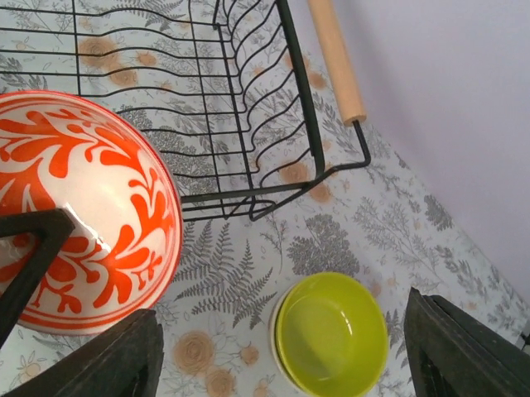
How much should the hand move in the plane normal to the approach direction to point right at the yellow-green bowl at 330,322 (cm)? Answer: 5.1cm right and 20.2cm down
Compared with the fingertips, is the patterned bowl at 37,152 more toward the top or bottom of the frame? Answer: top
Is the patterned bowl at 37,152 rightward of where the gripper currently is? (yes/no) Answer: no
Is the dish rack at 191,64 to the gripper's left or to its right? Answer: left
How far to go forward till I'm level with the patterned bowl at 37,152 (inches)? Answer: 4.0in
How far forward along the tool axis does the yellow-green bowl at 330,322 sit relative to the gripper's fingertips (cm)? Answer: 21.0cm
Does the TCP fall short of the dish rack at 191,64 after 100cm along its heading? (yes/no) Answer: no
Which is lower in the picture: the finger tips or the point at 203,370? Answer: the point at 203,370
